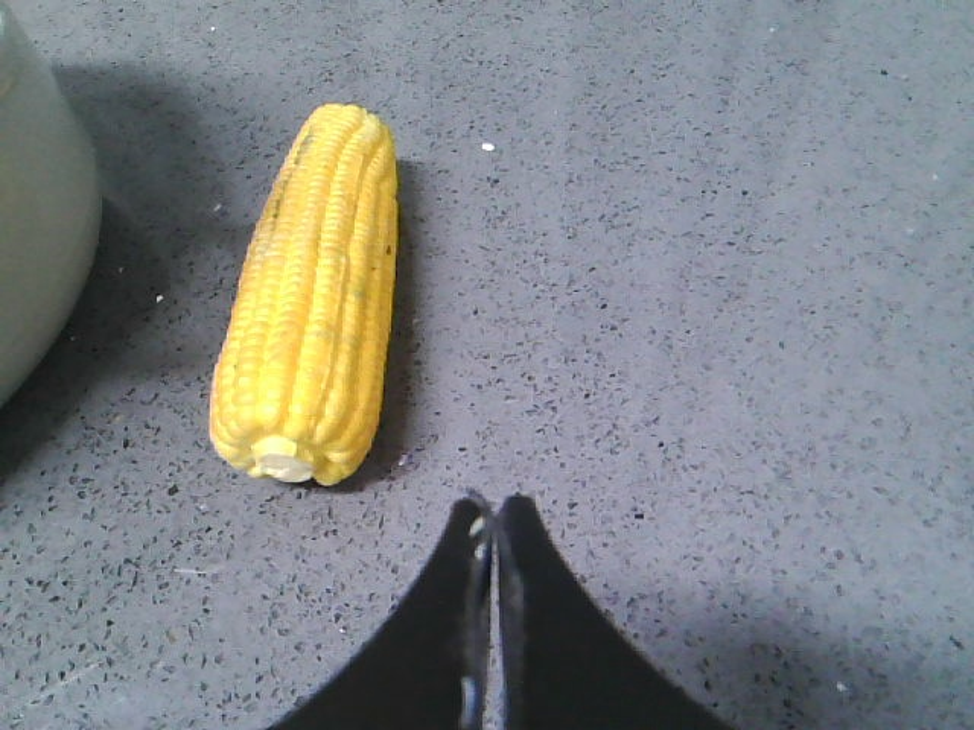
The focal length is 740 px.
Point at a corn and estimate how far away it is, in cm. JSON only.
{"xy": [296, 399], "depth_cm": 20.8}
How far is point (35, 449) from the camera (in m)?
0.256
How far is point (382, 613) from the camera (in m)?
0.217
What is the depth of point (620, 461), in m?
0.243
